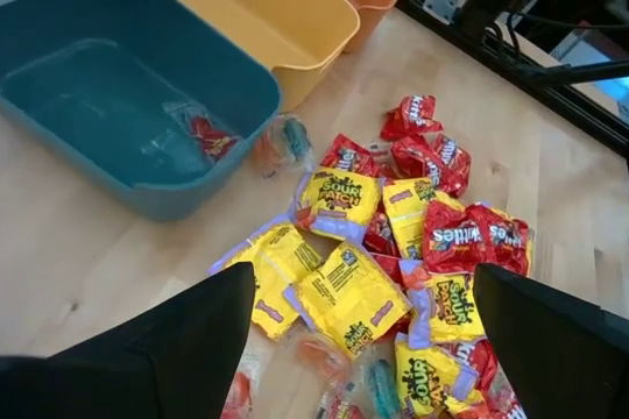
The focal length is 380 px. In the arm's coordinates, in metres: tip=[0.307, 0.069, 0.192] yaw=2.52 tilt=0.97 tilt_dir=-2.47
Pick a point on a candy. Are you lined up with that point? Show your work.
Candy: at (351, 303)
Where the gripper would land, going straight down: (248, 381)
Offset right in the picture ~ 0.071 m
Offset up in the picture ~ 0.059 m
Picture right, in the arm's axes = (cos(yaw), sin(yaw)) = (cos(2.52), sin(2.52)) = (-0.813, 0.582)
Picture up, in the arm's axes = (-sin(yaw), cos(yaw)) = (-0.582, -0.813)
Move = offset right * picture right + offset up * picture up = 0.071 * (-0.813, 0.582) + 0.059 * (-0.582, -0.813) = (-0.092, -0.007) m
Target = tip + move = (0.307, 0.069) + (-0.092, -0.007) = (0.215, 0.062) m
Distance to move = sqrt((-0.092)**2 + (-0.007)**2) = 0.092 m
Lined up (within 0.02 m)? 0.092 >= 0.02, so no
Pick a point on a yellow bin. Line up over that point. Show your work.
Yellow bin: at (294, 33)
Where the gripper would land, going straight down: (248, 381)
Offset right in the picture ~ 0.000 m
Offset up in the picture ~ 0.370 m
Picture right, in the arm's axes = (cos(yaw), sin(yaw)) = (cos(2.52), sin(2.52)) = (-0.813, 0.582)
Picture up, in the arm's axes = (-sin(yaw), cos(yaw)) = (-0.582, -0.813)
Move = offset right * picture right + offset up * picture up = 0.000 * (-0.813, 0.582) + 0.370 * (-0.582, -0.813) = (-0.215, -0.301) m
Target = tip + move = (0.307, 0.069) + (-0.215, -0.301) = (0.092, -0.232) m
Distance to move = sqrt((-0.215)**2 + (-0.301)**2) = 0.370 m
Lined up already (within 0.02 m)? 0.370 >= 0.02, so no
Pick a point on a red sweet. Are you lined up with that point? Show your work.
Red sweet: at (410, 120)
Where the gripper would land, going straight down: (248, 381)
Offset right in the picture ~ 0.144 m
Offset up in the picture ~ 0.282 m
Picture right, in the arm's axes = (cos(yaw), sin(yaw)) = (cos(2.52), sin(2.52)) = (-0.813, 0.582)
Picture up, in the arm's axes = (-sin(yaw), cos(yaw)) = (-0.582, -0.813)
Move = offset right * picture right + offset up * picture up = 0.144 * (-0.813, 0.582) + 0.282 * (-0.582, -0.813) = (-0.281, -0.145) m
Target = tip + move = (0.307, 0.069) + (-0.281, -0.145) = (0.026, -0.076) m
Distance to move = sqrt((-0.281)**2 + (-0.145)**2) = 0.316 m
Lined up (within 0.02 m)? 0.316 >= 0.02, so no
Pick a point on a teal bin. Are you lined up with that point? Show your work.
Teal bin: at (84, 65)
Where the gripper would land, going straight down: (248, 381)
Offset right in the picture ~ -0.177 m
Offset up in the picture ~ 0.241 m
Picture right, in the arm's axes = (cos(yaw), sin(yaw)) = (cos(2.52), sin(2.52)) = (-0.813, 0.582)
Picture up, in the arm's axes = (-sin(yaw), cos(yaw)) = (-0.582, -0.813)
Move = offset right * picture right + offset up * picture up = -0.177 * (-0.813, 0.582) + 0.241 * (-0.582, -0.813) = (0.004, -0.299) m
Target = tip + move = (0.307, 0.069) + (0.004, -0.299) = (0.311, -0.230) m
Distance to move = sqrt(0.004**2 + (-0.299)**2) = 0.299 m
Lined up (within 0.02 m)? 0.299 >= 0.02, so no
